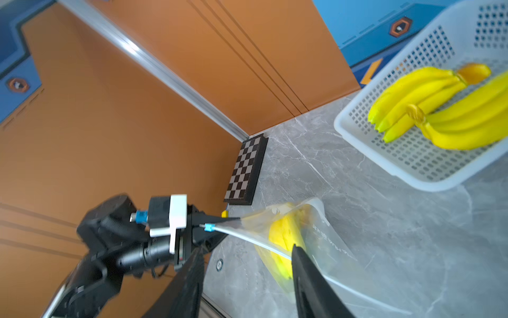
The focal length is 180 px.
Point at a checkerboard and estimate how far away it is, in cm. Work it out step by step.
Pixel: (242, 181)
Edge pixels: (237, 204), (255, 136)
Size in pixels = √((255 − 237)² + (204 − 136)²) = 70 px
Actual size ≈ 31.6 cm
Distance from the camera = focal length × actual size / size in pixels = 180 × 31.6 / 70 = 81.3 cm
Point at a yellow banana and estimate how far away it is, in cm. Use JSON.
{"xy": [459, 136], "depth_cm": 31.3}
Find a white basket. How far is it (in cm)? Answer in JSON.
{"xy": [447, 35], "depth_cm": 40.1}
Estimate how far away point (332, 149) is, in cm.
55.6
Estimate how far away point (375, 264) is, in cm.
35.0
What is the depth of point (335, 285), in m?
0.379
